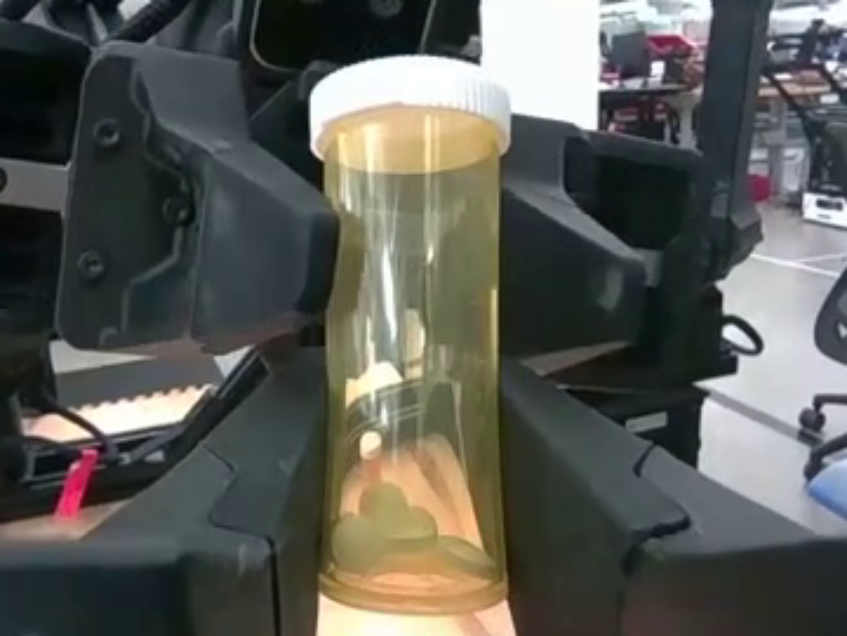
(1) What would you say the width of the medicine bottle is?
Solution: Roughly 2.0cm
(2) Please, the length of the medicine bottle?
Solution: Roughly 6.2cm
